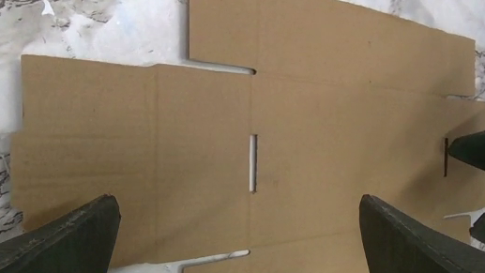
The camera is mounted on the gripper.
Query: Is the arm lined up on the cardboard located at <138, 133>, give or take 0.79 inches?
Result: Nope.
